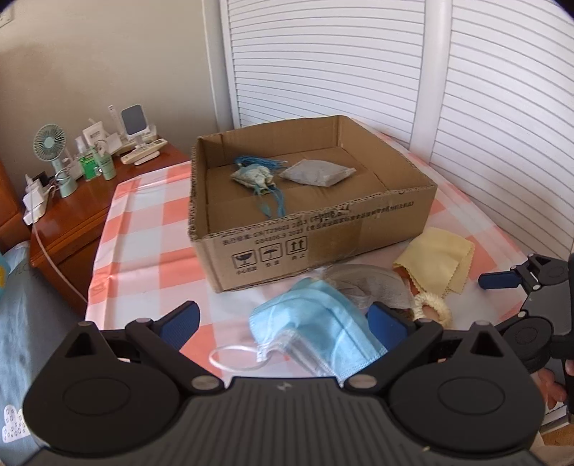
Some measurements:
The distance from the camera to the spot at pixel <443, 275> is 10 in.
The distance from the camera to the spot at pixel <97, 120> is 26 in.
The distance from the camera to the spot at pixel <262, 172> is 14 in.
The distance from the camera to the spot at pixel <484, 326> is 3 in.
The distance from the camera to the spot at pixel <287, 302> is 7 in.
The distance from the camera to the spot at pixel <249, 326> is 9 in.
